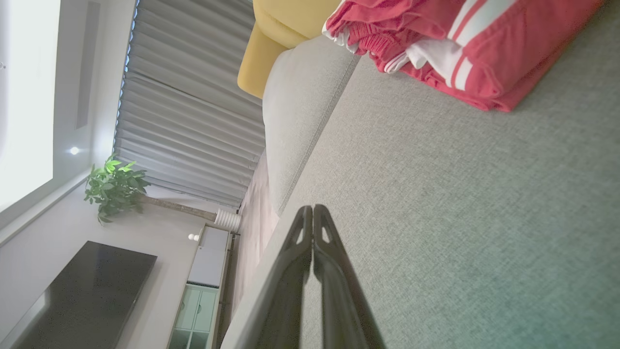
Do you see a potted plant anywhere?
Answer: yes
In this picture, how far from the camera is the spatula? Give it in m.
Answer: I can't spot any spatula.
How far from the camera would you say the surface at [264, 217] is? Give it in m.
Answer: It's 2.30 m away.
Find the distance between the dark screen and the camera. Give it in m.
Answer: Roughly 2.07 m.
